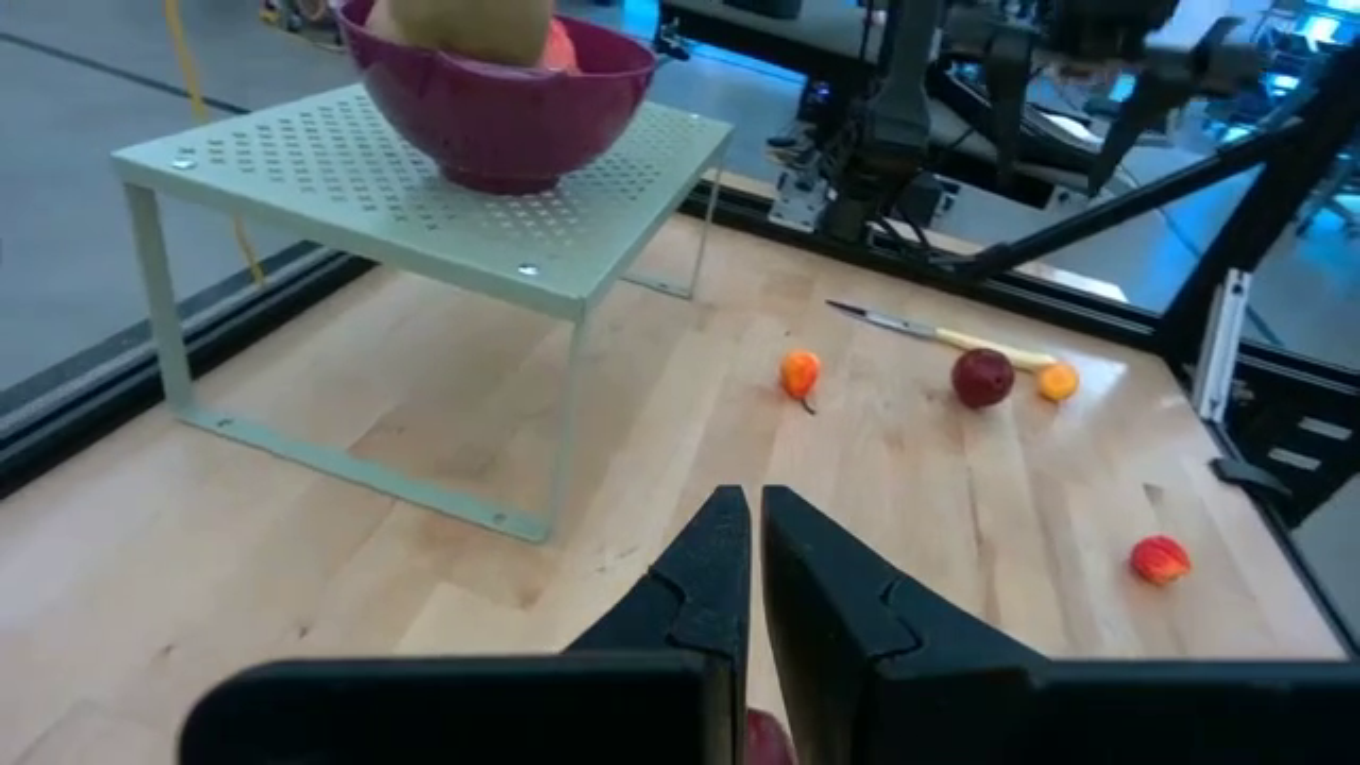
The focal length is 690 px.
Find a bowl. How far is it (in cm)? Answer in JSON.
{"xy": [513, 126], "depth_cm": 29.8}
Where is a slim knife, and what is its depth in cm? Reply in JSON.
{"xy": [946, 336], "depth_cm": 65.0}
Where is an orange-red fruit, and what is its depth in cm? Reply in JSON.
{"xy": [1159, 559], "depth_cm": 43.3}
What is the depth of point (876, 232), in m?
0.78
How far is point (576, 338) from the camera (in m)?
0.30
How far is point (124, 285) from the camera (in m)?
1.77
